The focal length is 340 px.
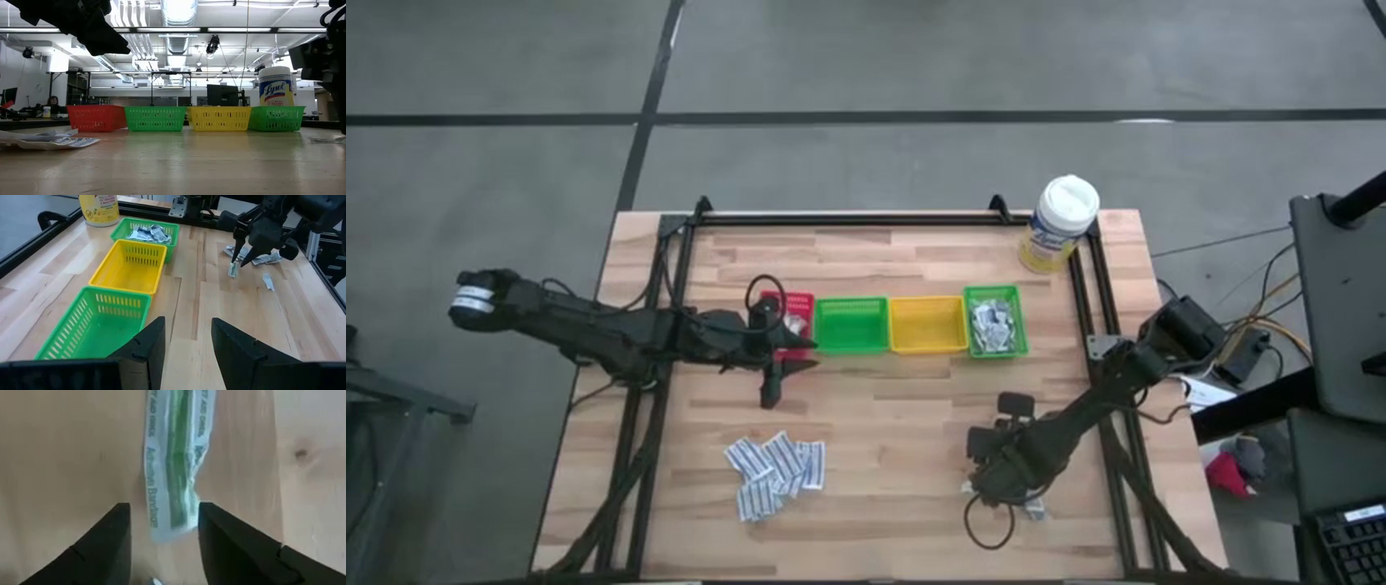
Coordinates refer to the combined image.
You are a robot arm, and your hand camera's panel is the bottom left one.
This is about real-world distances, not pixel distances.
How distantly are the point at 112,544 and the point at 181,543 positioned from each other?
5.0 cm

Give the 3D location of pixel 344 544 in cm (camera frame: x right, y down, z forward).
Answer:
(6.8, 2.2, 14.6)

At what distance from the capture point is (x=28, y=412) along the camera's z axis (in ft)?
0.310

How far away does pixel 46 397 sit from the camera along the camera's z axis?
0.095 meters

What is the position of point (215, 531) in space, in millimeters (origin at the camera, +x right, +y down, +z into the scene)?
(11, 11, 92)

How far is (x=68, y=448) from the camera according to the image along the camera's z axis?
101 mm

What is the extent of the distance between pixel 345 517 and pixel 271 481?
0.038m

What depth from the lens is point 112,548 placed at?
0.074 meters

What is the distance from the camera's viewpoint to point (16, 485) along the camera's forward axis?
100mm

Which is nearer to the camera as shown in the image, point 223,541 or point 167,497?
point 223,541

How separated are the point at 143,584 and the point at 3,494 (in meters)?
0.057

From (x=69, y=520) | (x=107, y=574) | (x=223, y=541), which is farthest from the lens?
(x=69, y=520)

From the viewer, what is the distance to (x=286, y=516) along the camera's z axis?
13.3 centimetres

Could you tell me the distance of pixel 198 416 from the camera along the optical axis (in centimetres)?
11.0

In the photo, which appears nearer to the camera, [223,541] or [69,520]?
[223,541]

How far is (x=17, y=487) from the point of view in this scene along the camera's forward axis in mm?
100

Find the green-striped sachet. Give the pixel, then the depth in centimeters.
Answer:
[175,441], 11.0 centimeters

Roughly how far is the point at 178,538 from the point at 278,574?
0.058 m
